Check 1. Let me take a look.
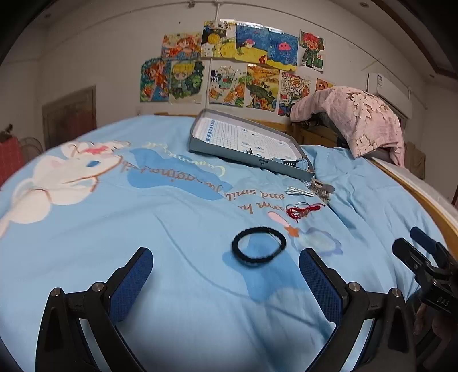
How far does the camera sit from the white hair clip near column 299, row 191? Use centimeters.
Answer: ~34.2 cm
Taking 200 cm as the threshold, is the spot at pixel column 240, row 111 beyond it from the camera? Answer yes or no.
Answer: no
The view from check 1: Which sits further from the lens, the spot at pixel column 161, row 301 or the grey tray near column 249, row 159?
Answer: the grey tray near column 249, row 159
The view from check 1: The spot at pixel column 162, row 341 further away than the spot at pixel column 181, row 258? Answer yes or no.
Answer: no
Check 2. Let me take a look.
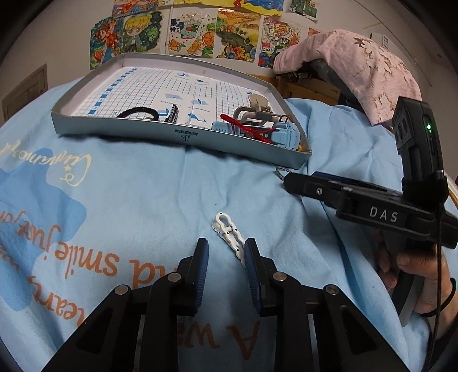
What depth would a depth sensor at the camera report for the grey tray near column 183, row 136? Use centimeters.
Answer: ~16.8 cm
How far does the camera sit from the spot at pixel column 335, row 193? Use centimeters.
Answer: ~11.7 cm
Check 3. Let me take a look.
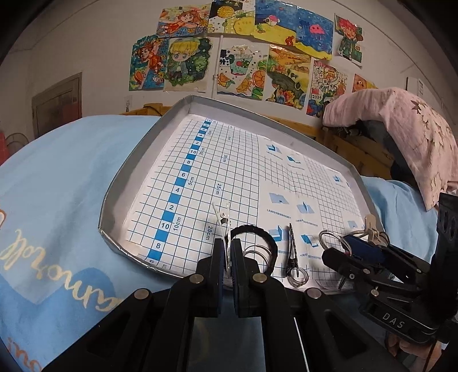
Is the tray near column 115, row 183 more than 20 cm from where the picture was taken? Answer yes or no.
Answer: no
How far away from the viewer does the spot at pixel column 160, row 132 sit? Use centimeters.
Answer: ~18.4 cm
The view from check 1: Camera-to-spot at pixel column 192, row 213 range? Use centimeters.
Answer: ~21.1 cm
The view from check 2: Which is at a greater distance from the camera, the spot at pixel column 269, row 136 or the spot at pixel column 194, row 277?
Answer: the spot at pixel column 269, row 136
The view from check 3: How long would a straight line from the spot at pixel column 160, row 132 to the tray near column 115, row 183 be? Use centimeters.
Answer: ~9.5 cm
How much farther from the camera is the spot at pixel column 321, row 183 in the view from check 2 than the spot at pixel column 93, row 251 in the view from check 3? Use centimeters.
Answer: 2.7 cm
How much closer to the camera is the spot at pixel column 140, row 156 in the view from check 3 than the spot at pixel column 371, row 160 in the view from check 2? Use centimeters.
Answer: 3.8 cm
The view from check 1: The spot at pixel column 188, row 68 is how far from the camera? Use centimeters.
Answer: ~103.1 cm
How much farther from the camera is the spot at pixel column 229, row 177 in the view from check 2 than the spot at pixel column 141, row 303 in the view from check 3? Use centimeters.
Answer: 10.4 cm
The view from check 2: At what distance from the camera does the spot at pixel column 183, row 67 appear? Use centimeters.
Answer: ~28.8 cm
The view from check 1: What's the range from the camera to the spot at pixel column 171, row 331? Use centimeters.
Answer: ~9.9 cm
